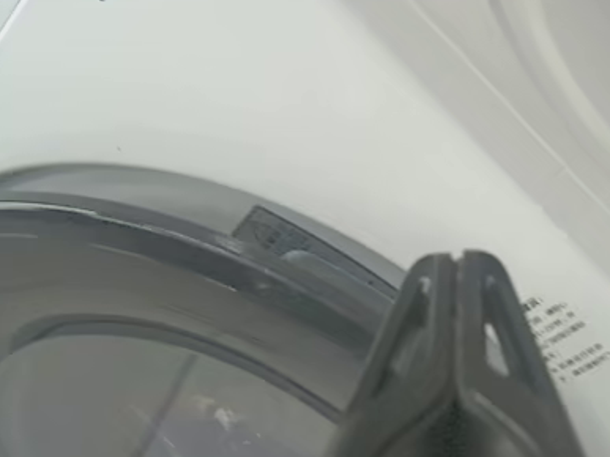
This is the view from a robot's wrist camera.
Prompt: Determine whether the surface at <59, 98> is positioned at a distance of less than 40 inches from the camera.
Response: Yes

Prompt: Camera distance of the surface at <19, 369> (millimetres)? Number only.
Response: 526

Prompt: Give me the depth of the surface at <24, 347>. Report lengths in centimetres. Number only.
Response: 50.1

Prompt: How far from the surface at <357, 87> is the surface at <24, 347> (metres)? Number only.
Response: 0.288

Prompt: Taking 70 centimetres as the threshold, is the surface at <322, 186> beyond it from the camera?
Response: No

